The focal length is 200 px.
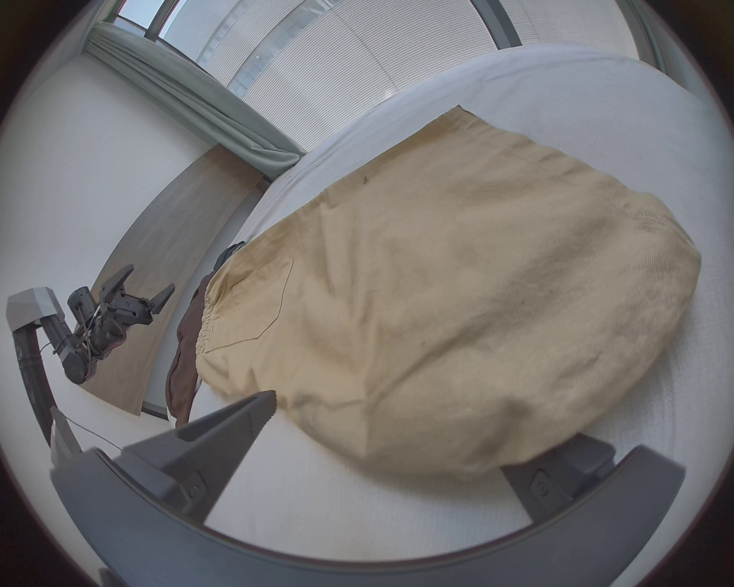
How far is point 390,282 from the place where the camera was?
125mm

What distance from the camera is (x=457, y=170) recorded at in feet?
0.444

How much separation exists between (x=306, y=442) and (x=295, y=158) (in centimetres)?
132.5

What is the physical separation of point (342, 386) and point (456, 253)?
98mm

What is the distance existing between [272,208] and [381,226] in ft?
1.824

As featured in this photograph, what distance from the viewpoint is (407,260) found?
12.6 centimetres

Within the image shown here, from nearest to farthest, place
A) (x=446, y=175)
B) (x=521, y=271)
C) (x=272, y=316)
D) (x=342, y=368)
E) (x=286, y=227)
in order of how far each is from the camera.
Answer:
1. (x=521, y=271)
2. (x=342, y=368)
3. (x=446, y=175)
4. (x=272, y=316)
5. (x=286, y=227)

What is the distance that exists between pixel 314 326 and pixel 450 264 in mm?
100

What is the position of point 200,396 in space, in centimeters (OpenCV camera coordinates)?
(-30.3, 18.8, 27.3)

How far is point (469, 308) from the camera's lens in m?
0.087

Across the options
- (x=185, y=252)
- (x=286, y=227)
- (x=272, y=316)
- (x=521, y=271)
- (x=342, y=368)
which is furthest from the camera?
(x=185, y=252)

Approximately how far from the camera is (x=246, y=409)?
6.4cm

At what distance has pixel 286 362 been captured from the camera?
0.429 feet

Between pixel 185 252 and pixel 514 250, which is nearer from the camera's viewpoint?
pixel 514 250

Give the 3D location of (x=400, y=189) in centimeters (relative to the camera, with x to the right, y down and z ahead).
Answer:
(3.1, -9.4, 16.4)

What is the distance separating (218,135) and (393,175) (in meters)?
1.340

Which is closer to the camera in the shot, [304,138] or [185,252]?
[185,252]

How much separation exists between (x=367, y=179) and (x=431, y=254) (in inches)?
5.47

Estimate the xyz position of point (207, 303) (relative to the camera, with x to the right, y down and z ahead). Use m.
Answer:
(-0.280, 0.016, 0.292)

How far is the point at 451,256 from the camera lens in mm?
108

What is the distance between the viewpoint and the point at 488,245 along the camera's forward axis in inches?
3.78

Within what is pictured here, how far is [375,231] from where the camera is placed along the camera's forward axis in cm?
15.6
